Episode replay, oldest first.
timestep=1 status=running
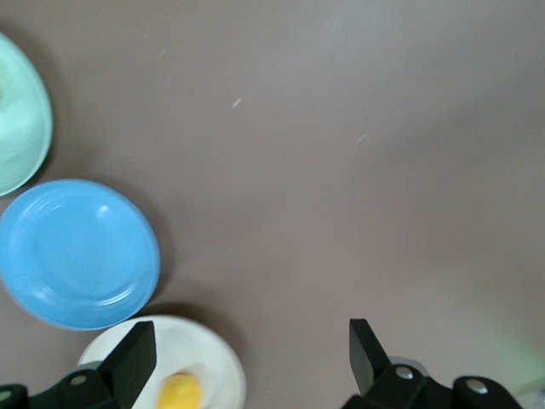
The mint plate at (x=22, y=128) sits 0.382 meters from the camera.
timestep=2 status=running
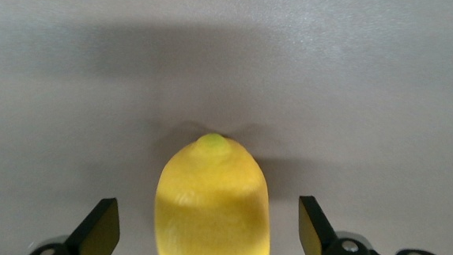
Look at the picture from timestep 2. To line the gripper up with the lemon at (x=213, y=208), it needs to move 0.003 meters right.
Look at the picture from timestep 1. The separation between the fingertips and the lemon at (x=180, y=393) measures 0.332 meters.
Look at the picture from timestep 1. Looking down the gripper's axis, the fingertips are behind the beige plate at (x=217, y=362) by 0.265 meters.
